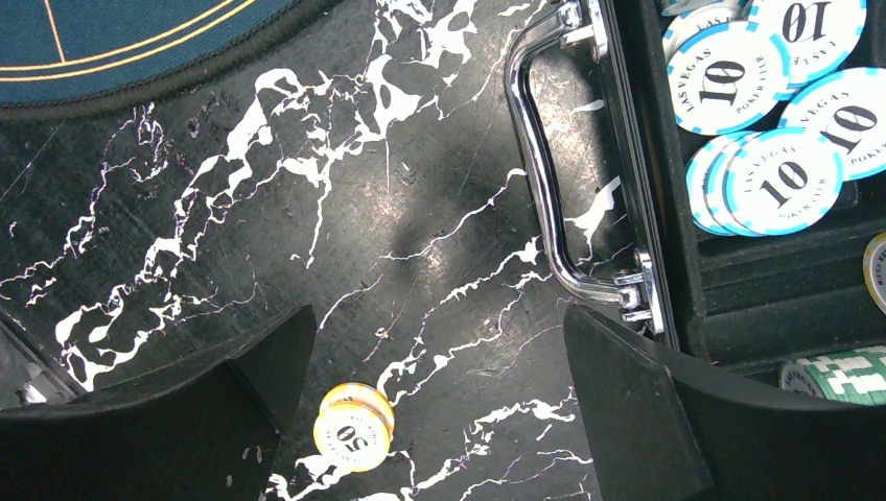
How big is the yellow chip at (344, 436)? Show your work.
True size ≈ 4.0 cm
Edge pixels: (313, 436), (389, 436)
Size in the image = 389 - 313 = 76 px
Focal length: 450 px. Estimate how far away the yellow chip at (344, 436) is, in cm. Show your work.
Depth = focal length * true size / size in the image = 450 * 4.0 / 76 = 23.7 cm
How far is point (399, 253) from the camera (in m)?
0.21
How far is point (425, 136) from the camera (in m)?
0.20
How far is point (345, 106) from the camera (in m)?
0.20
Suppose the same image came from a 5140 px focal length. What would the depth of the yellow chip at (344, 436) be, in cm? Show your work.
Depth = focal length * true size / size in the image = 5140 * 4.0 / 76 = 270.5 cm
